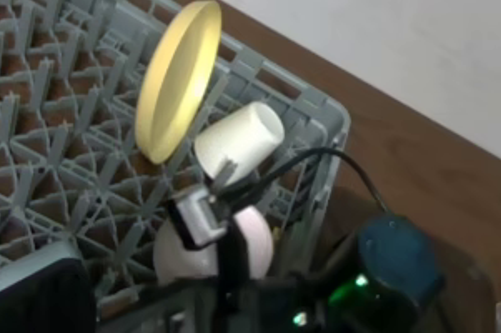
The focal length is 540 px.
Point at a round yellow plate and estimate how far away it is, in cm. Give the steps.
Location: (185, 52)
Endpoints: (146, 154), (208, 0)
Size in pixels = √((208 − 146)² + (154 − 0)²) = 166 px
Physical size ≈ 16.7 cm
Depth = focal length × physical size / size in pixels = 540 × 16.7 / 166 = 54.3 cm
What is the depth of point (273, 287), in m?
0.380
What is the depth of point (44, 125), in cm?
58.0
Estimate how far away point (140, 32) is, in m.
0.689
